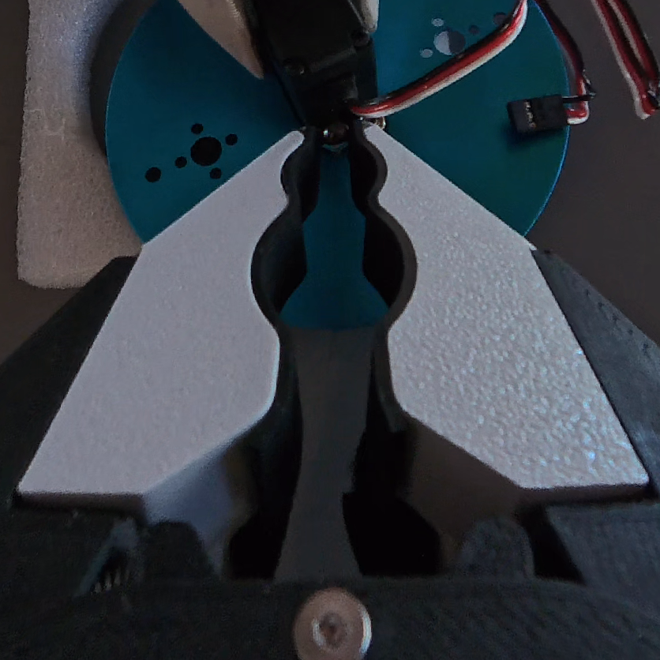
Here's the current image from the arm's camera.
Input: What's the camera depth reading for the spot at <605, 164>? Report lengths in m.
Output: 0.162
Input: The spot at <464, 156> and the spot at <129, 5>: which is further from the camera?
Output: spot at <129, 5>
Input: Using depth, how far is the spot at <373, 494> from the spot at <605, 164>? Report lengths in m.
Output: 0.102
Input: Estimate the camera's range to the spot at <628, 152>. Report lengths in m.
Output: 0.162
